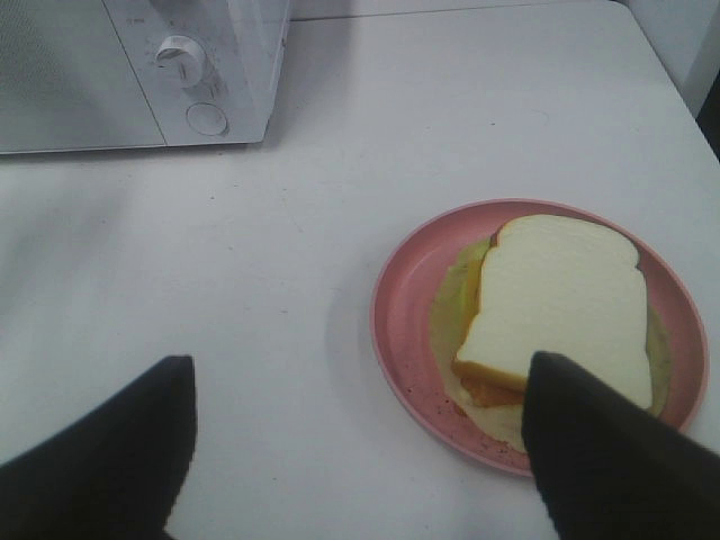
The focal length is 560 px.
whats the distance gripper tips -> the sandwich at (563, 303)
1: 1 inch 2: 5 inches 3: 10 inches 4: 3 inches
3
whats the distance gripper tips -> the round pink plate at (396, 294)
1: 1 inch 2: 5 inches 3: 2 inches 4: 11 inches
4
